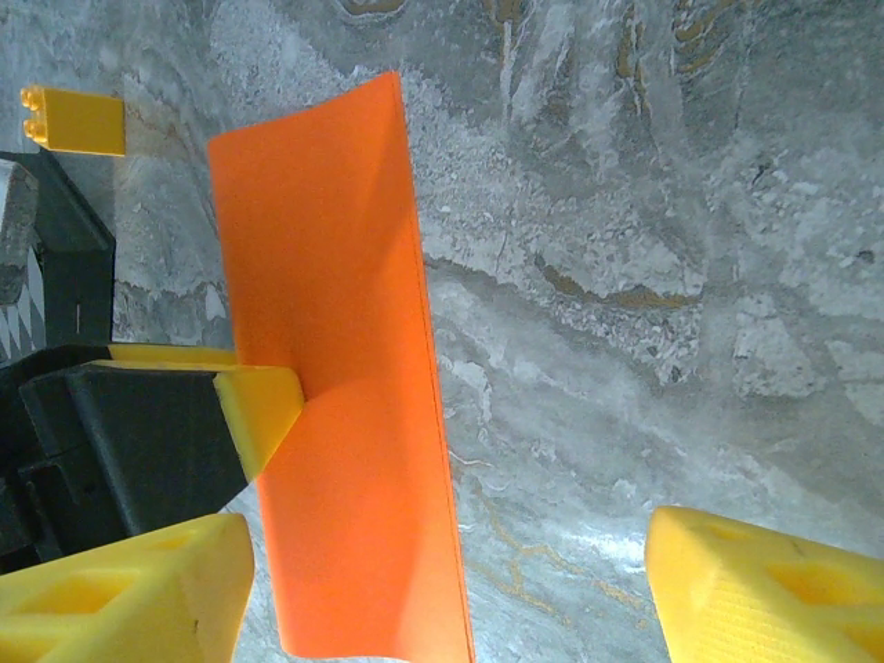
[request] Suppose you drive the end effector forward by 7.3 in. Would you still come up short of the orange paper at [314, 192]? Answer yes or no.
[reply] No
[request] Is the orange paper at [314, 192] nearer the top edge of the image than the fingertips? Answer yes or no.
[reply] Yes.
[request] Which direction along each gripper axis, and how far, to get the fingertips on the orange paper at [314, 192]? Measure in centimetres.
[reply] It's 4.6 cm left, 3.5 cm up and 12.4 cm forward in the gripper's frame.
